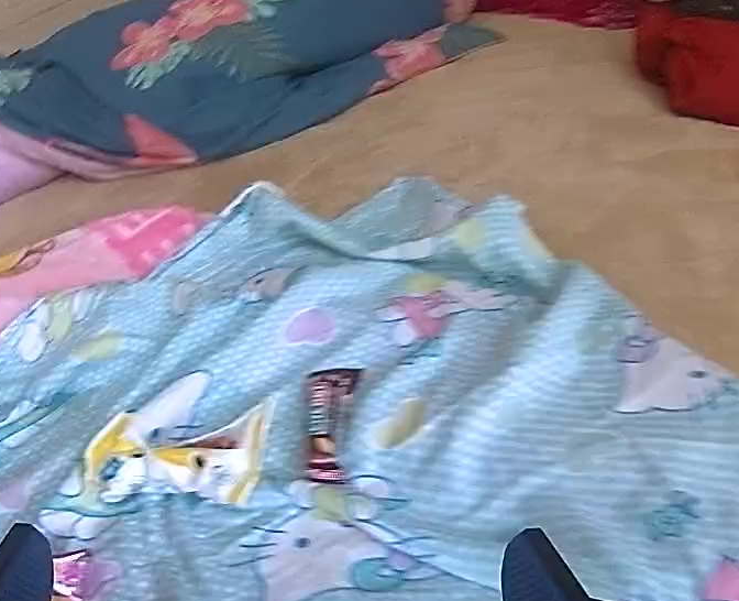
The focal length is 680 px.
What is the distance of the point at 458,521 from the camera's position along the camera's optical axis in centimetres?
30.8

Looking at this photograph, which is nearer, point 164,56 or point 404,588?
point 404,588

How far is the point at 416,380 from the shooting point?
38.4 centimetres

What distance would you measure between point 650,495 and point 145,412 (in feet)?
0.934

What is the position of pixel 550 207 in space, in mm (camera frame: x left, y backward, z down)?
(-154, -557, -80)

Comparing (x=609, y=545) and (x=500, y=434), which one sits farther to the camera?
(x=500, y=434)

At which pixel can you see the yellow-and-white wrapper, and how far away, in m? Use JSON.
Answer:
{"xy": [174, 466], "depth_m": 0.342}

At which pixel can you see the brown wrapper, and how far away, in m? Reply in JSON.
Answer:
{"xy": [330, 427], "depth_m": 0.363}

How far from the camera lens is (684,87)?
2.138ft

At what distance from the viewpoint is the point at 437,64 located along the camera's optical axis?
38.76 inches

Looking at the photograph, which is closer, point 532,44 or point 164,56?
point 164,56

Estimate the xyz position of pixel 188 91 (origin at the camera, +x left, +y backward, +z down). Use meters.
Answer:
(0.234, -0.851, -0.283)

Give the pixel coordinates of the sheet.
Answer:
(504,521)

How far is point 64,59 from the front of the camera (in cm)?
97.4

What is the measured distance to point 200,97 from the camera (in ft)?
2.786

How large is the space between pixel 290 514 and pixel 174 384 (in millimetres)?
119

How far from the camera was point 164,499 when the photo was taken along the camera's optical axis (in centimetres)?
35.6

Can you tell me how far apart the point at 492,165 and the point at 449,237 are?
8.56 inches

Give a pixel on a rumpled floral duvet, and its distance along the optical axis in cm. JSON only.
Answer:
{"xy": [174, 69], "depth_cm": 86.7}

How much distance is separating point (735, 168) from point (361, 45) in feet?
1.912

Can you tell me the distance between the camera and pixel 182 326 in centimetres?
44.2
